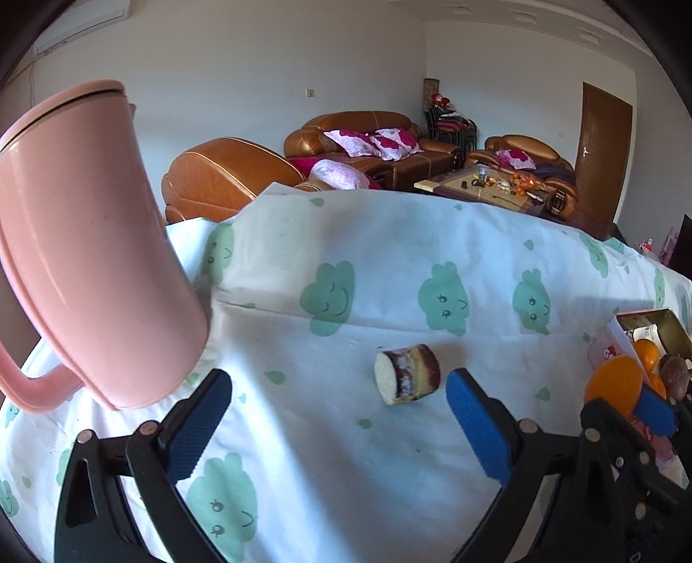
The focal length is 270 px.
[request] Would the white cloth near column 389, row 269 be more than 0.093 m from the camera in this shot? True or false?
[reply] true
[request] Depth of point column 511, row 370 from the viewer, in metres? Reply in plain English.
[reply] Approximately 0.162 m.
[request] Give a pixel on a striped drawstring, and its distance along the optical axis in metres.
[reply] This image doesn't seem to have a striped drawstring in it.
